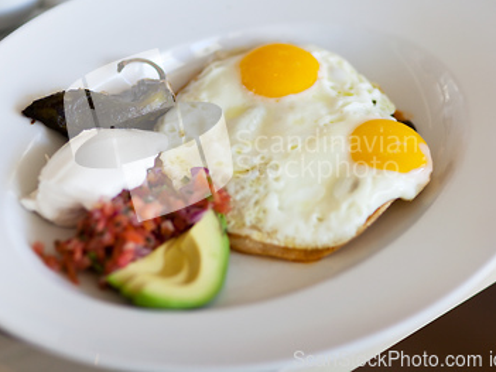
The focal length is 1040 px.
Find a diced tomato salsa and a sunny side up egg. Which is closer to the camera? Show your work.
Diced tomato salsa: pixel (130, 229), depth: about 45.9 cm
Sunny side up egg: pixel (305, 146), depth: about 50.5 cm
Comparison: 45.9 < 50.5
Closer: diced tomato salsa
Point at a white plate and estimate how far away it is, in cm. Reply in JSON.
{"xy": [260, 296], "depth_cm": 46.3}
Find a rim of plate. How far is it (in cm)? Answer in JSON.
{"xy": [219, 318], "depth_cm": 42.7}
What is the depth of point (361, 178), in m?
0.491
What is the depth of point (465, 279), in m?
0.436
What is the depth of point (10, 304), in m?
0.422
